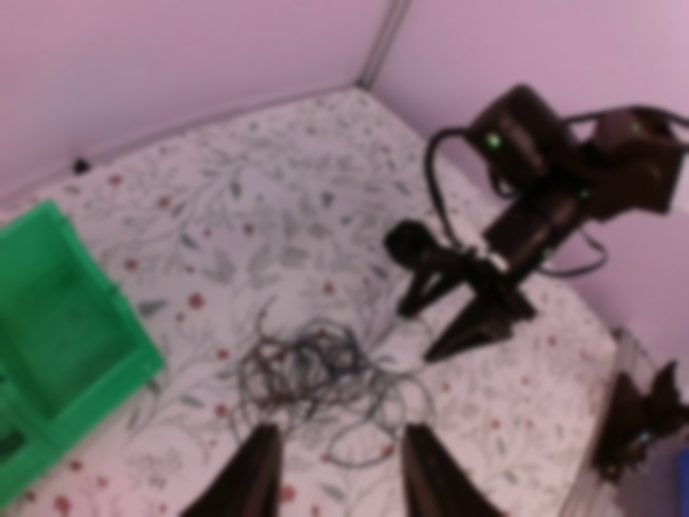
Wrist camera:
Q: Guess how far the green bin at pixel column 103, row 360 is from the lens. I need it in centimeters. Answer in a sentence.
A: The green bin at pixel column 103, row 360 sits 27.4 cm from the camera.
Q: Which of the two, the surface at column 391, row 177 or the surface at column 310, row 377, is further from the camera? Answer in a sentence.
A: Out of the surface at column 391, row 177 and the surface at column 310, row 377, the one further from the camera is the surface at column 391, row 177.
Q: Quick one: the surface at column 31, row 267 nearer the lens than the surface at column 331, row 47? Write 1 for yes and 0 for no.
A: 1
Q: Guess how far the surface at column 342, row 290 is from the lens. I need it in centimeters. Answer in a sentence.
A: The distance from the camera to the surface at column 342, row 290 is 40.5 cm.
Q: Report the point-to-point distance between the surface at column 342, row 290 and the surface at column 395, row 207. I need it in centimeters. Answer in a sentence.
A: In the real scene, the surface at column 342, row 290 and the surface at column 395, row 207 are separated by 16.6 cm, point to point.
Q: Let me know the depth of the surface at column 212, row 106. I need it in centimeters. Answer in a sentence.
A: From where the picture was taken, the surface at column 212, row 106 is about 51.1 cm away.
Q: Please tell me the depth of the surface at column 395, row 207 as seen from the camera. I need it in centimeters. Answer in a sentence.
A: The camera sees the surface at column 395, row 207 at a depth of 51.0 cm.
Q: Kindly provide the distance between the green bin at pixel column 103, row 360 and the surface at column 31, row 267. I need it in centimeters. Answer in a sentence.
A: Measured in 3D, the distance from the green bin at pixel column 103, row 360 to the surface at column 31, row 267 is 12.1 cm.
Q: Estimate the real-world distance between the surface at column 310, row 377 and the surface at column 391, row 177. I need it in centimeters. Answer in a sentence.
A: Measured point to point, the surface at column 310, row 377 and the surface at column 391, row 177 are 33.1 cm apart.
